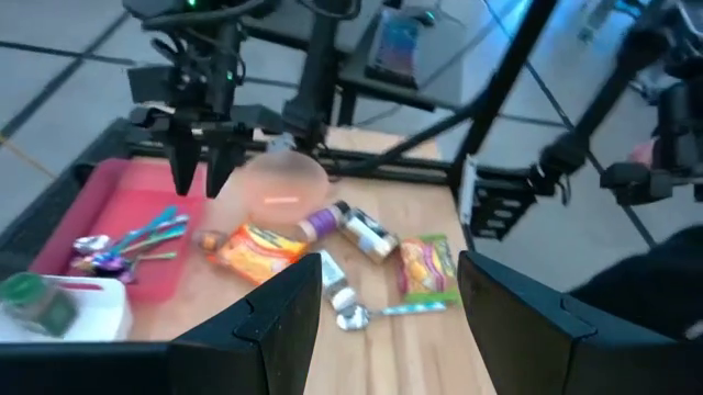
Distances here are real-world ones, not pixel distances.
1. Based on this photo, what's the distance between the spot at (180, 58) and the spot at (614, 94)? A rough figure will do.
746 millimeters
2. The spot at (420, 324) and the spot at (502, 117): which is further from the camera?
The spot at (502, 117)
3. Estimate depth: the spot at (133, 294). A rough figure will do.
546 millimeters
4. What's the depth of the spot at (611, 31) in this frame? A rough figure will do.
4358 millimeters
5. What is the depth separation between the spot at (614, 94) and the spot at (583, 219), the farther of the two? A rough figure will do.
1523 millimeters
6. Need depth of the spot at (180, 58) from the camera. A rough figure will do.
373 millimeters
